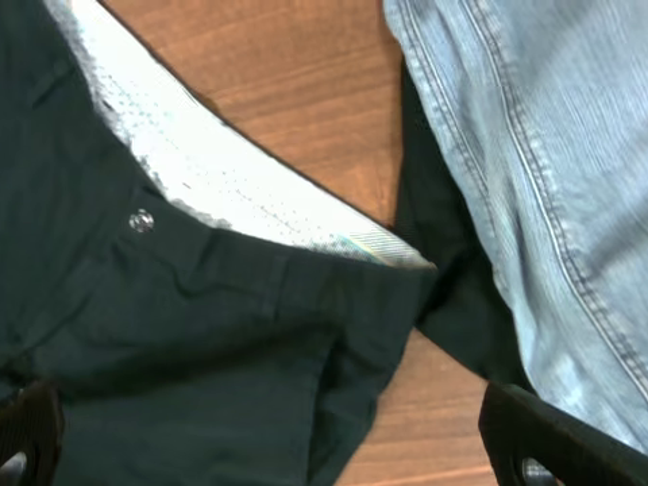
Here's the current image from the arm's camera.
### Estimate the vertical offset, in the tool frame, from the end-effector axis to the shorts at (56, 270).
Down 8.8 cm.

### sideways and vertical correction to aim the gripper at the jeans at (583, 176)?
Right 16.1 cm, up 0.7 cm.

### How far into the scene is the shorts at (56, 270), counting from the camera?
Approximately 33.5 cm.

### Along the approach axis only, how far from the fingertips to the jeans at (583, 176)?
Approximately 15.5 cm.

